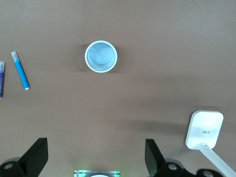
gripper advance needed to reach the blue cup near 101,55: 41 cm
